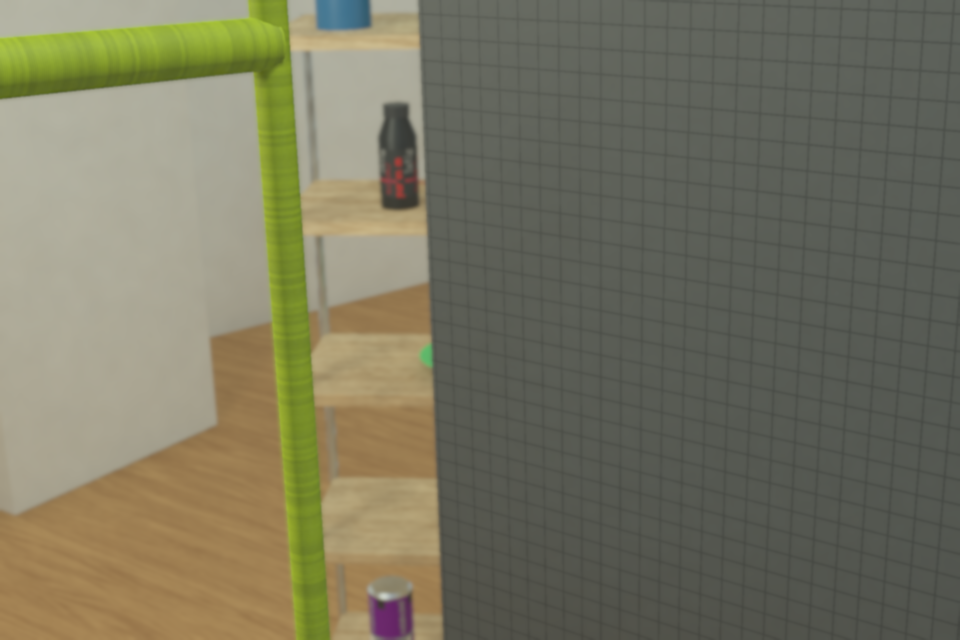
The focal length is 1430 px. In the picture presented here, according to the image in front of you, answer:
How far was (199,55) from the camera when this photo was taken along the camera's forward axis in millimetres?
333

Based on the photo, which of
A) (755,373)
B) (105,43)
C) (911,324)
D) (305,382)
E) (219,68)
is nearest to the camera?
(105,43)

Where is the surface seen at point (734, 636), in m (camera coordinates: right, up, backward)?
(0.114, -0.141, -0.640)

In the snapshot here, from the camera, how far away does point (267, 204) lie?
0.362 metres

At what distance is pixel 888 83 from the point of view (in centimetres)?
53.1

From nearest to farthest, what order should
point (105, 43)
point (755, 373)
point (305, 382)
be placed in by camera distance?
point (105, 43)
point (305, 382)
point (755, 373)

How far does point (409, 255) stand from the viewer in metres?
4.030

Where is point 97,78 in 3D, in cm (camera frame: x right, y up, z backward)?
(-8.5, 5.4, -31.8)

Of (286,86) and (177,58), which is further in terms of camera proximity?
(286,86)

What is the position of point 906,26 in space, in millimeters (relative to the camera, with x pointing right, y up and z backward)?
(155, 107, -521)

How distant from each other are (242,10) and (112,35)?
331.6 cm

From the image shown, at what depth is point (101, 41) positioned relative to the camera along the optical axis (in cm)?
31.8

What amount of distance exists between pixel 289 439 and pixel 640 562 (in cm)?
31.6

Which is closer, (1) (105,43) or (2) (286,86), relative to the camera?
(1) (105,43)

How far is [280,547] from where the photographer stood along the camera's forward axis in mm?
2559

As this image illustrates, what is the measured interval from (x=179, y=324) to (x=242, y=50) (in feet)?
8.825

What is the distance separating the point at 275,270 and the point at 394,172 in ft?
3.947

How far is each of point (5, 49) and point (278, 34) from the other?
6.8cm

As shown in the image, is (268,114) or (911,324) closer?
(268,114)

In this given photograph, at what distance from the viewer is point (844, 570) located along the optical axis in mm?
598

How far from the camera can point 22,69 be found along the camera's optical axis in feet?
1.002

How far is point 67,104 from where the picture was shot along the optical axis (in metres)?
2.649

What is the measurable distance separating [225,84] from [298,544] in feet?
10.716
